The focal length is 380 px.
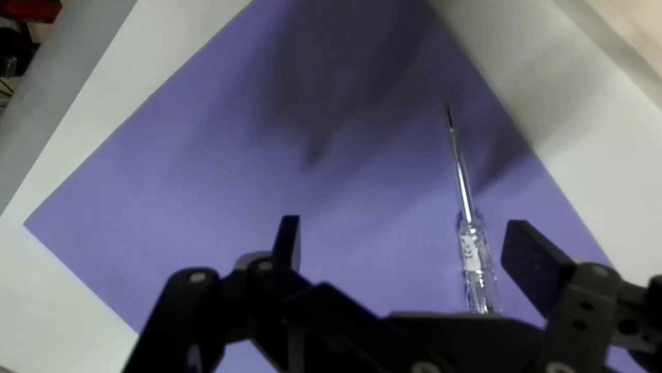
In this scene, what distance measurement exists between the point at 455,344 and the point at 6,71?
29.3 cm

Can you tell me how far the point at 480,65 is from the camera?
18.2 centimetres

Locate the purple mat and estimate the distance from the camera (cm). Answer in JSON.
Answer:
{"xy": [227, 206], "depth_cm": 21.6}

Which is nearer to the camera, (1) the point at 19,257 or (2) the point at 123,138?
(2) the point at 123,138

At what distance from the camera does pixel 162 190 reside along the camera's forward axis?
21.6 cm

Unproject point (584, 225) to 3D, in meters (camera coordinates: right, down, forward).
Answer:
(0.133, 0.020, 0.202)

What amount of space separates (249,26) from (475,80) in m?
0.113

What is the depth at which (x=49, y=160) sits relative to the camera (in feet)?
0.716

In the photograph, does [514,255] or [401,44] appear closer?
[514,255]

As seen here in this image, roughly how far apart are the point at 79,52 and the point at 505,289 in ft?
0.874

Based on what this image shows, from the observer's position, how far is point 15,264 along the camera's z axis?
0.242 meters

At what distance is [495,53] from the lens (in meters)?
0.180

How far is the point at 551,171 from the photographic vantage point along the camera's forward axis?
0.640 feet

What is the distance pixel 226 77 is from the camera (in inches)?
7.64

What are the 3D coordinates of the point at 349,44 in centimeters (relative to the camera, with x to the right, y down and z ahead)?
(0.8, -7.0, 18.4)

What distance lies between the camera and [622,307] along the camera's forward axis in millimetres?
112

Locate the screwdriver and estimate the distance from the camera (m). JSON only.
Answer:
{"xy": [474, 259], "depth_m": 0.208}

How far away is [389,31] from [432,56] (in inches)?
0.93
